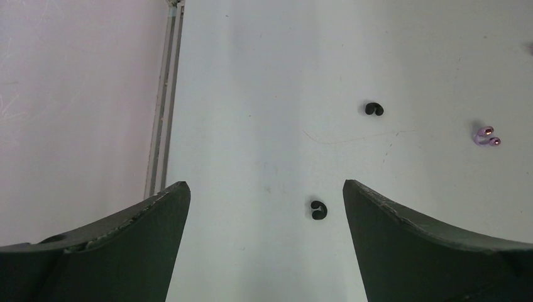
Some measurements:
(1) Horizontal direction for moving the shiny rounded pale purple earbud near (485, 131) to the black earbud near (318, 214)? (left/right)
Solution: left
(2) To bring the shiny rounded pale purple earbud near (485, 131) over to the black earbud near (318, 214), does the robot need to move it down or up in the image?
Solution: down
